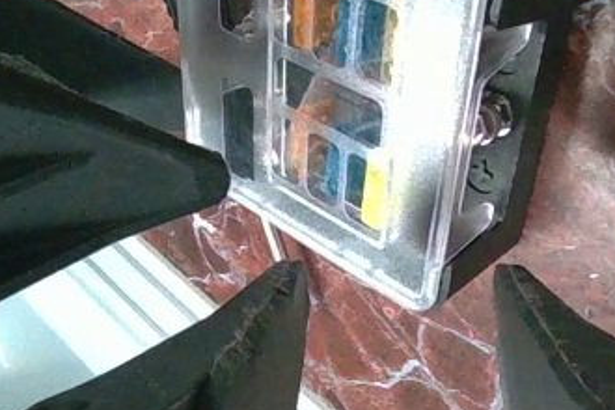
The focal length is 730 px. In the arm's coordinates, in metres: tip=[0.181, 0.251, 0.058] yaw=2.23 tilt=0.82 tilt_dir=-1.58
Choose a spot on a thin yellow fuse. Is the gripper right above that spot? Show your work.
Thin yellow fuse: pixel (375, 172)
Going straight down, the gripper lands at: (419, 250)
Gap right in the picture ≈ -0.013 m
Gap up in the picture ≈ 0.015 m
Picture right, in the arm's axes = (cos(yaw), sin(yaw)) = (cos(2.23), sin(2.23)) = (-0.612, 0.790)
Picture up, in the arm's axes = (-sin(yaw), cos(yaw)) = (-0.790, -0.612)
Move = gap right × picture right + gap up × picture up = -0.013 × (-0.612, 0.790) + 0.015 × (-0.790, -0.612) = (-0.004, -0.019) m
Goal = tip + move = (0.181, 0.251) + (-0.004, -0.019) = (0.177, 0.232) m
Length of the move = √((-0.004)² + (-0.019)²) = 0.019 m
Lined up (within 0.02 m)? 0.019 < 0.02, so yes
